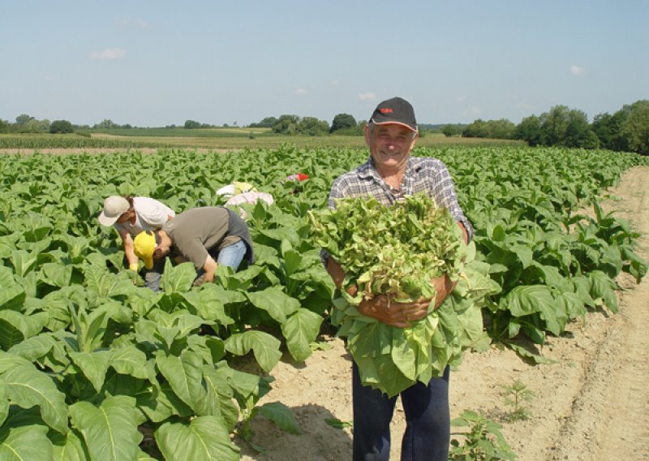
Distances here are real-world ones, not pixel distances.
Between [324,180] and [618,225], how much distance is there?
5573 mm

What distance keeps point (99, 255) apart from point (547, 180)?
38.2ft

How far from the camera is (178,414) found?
9.83 ft

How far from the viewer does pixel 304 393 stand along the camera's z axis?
179 inches

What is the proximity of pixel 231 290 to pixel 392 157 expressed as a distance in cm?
224

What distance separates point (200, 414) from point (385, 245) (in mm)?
1393

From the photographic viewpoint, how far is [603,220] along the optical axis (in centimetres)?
723

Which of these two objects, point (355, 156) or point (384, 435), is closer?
point (384, 435)

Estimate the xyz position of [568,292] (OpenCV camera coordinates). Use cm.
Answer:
(235, 60, 551)

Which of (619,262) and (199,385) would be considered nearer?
(199,385)

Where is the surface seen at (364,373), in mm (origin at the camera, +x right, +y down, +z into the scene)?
(182, 648, 2586)

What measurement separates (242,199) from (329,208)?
5061mm

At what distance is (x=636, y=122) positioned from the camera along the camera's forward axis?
67.9m

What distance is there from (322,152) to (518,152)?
13.0m

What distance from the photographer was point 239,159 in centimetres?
1789

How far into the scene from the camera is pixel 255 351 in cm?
409

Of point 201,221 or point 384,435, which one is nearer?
point 384,435

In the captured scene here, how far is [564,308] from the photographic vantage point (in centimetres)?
530

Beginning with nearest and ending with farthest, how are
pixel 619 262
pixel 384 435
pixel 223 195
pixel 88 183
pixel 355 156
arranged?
pixel 384 435 < pixel 619 262 < pixel 223 195 < pixel 88 183 < pixel 355 156

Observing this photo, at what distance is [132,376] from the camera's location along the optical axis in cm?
289

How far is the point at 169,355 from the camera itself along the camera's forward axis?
10.0 feet

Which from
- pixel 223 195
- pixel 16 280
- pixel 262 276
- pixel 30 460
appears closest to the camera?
pixel 30 460

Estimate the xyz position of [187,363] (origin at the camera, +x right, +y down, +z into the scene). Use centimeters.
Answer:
(-72, 70, 300)
